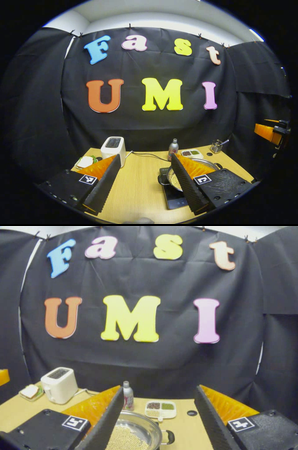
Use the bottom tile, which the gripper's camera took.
[request] Checking: how far is the steel pot located at (133, 438) from my camera right now?
[reply] 40.2 centimeters
[request] how far is the steel pot located at (133, 438) from the spot at pixel (51, 277) in real life
[reply] 128.1 centimeters
[request] Need to know the nearer one: the spot at pixel (72, 399) or the spot at pixel (53, 399).
[reply] The spot at pixel (53, 399)
[request] please estimate depth for the spot at pixel (51, 277)
[reply] 83.7 centimeters
[request] camera to the spot at pixel (203, 296) distance pls
[reply] 80.6 centimeters
[request] Estimate the distance that separates the spot at pixel (164, 372) and the spot at pixel (161, 387).
[reply] 12.9 centimeters
